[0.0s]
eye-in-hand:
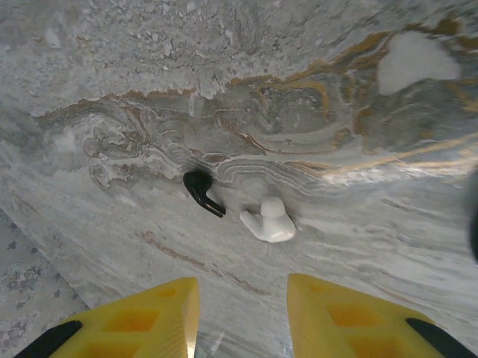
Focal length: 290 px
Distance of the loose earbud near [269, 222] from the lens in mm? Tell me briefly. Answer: I'd say 141 mm.
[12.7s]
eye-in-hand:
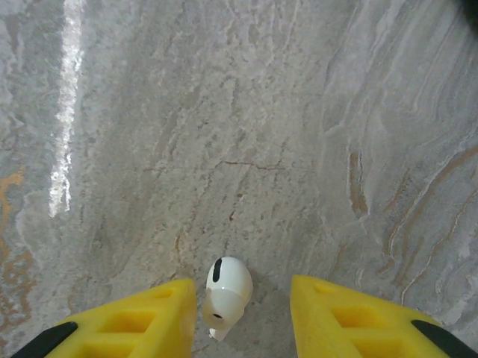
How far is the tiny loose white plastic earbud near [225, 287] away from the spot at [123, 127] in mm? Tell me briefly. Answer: Straight line: 60 mm.
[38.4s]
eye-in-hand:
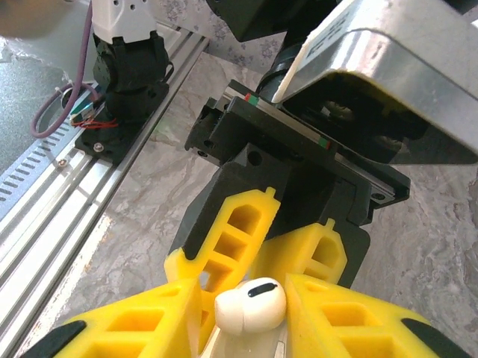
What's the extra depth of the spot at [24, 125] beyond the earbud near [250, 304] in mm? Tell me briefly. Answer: Looks like 334 mm.
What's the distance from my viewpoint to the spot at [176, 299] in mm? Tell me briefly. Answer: The camera is 74 mm from the spot at [176, 299].
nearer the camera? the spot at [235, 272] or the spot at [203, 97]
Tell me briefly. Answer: That would be the spot at [235, 272].
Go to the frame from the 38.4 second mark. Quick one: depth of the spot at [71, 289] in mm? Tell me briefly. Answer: Somewhere near 320 mm.
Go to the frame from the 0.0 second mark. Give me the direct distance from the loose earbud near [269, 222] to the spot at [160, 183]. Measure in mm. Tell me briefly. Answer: My estimate is 84 mm.
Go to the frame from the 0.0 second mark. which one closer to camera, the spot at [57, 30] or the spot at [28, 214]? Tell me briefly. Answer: The spot at [57, 30], it seems.
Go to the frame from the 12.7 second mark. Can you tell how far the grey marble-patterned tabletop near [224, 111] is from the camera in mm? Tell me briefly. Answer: Estimated at 94 mm.
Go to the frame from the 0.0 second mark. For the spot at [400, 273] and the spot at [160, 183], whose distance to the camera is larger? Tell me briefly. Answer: Looks like the spot at [160, 183].
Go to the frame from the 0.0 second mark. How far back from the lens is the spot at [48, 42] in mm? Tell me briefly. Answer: 165 mm or so.
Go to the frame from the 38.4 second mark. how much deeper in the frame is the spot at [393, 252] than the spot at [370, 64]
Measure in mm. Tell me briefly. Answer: Roughly 404 mm.
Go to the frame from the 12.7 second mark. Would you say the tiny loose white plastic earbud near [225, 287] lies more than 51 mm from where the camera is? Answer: Yep.
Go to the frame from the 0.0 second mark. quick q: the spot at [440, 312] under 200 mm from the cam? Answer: Yep.
